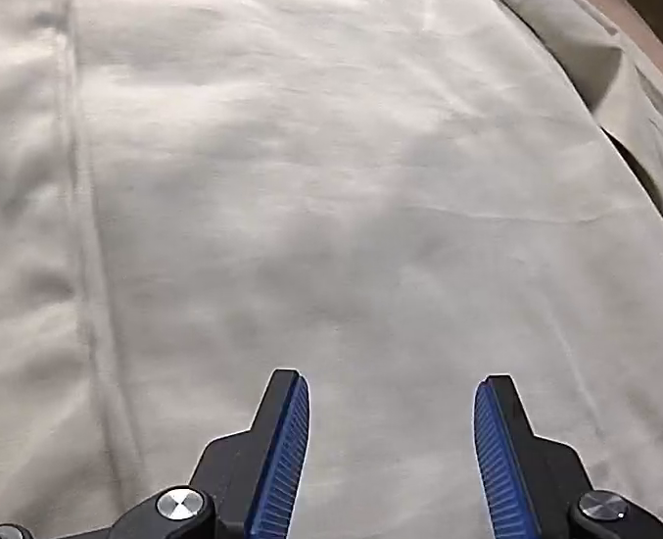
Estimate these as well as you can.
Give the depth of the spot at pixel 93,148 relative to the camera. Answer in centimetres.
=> 19.7 cm.
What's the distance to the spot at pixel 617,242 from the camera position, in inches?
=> 10.8 in.
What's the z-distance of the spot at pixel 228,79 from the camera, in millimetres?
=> 239 mm.
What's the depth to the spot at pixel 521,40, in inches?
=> 12.7 in.
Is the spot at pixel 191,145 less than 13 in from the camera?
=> Yep.
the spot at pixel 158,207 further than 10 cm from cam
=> Yep.
